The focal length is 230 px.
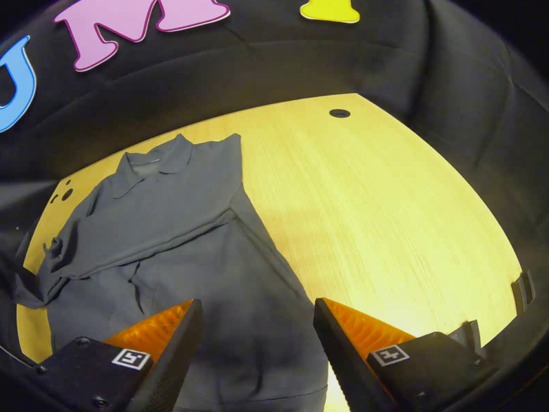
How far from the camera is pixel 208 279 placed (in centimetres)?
26.2

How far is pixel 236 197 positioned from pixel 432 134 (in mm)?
671

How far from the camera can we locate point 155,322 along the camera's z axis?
97 millimetres

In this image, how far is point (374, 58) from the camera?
460 mm

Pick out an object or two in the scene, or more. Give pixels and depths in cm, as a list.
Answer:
- dark grey collared garment (195, 253): 29.3 cm
- yellow wooden table (388, 212): 30.2 cm

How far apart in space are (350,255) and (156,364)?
0.836 feet

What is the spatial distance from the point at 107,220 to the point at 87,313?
8.52 inches

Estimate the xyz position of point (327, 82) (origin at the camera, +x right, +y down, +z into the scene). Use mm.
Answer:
(167, -413, 549)

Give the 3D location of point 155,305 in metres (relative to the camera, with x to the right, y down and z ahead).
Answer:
(-0.143, 0.139, 0.217)

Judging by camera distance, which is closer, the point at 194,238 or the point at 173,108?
the point at 194,238

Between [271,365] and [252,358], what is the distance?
0.075ft

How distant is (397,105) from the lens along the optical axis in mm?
595

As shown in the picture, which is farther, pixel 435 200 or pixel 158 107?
pixel 158 107

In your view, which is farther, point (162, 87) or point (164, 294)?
point (162, 87)

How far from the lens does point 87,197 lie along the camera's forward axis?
1.357 feet

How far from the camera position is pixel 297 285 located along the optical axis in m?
0.24

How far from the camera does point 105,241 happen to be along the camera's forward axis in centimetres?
30.9

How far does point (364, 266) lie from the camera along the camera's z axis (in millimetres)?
253
